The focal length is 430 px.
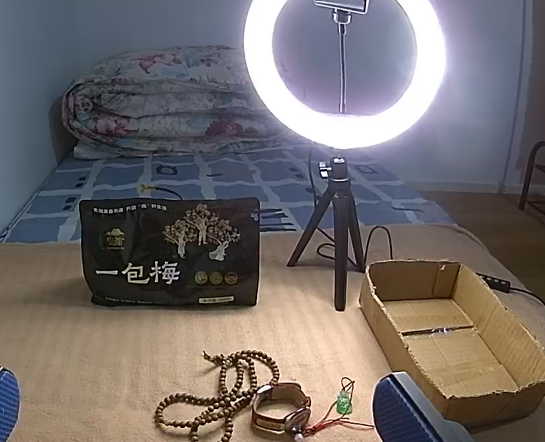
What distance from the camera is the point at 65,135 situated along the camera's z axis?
4.268 feet

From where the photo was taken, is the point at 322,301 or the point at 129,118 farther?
the point at 129,118

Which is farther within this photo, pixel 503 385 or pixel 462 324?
pixel 462 324

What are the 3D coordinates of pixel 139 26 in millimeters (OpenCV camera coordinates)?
(-496, -787, 1531)

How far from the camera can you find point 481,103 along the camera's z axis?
198.9cm

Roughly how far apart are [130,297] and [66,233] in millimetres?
321

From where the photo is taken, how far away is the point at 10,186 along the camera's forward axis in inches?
32.97

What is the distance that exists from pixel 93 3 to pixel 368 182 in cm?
124.9

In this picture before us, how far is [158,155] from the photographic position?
1.269m

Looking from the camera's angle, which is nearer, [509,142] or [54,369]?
[54,369]

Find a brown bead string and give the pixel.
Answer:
[226, 404]

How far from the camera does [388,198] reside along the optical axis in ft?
3.422

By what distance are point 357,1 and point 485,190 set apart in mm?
2027

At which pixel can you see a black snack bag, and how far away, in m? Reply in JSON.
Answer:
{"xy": [170, 264], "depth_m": 0.548}

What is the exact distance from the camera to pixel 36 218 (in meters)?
0.835

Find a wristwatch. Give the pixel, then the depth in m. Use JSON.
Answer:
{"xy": [281, 415], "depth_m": 0.405}

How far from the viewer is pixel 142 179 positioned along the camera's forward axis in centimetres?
106.6

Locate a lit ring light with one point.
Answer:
[344,48]

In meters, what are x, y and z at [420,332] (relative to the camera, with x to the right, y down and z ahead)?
(0.201, 0.141, 0.535)

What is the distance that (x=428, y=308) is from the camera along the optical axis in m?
0.587

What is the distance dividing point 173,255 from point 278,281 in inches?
6.91
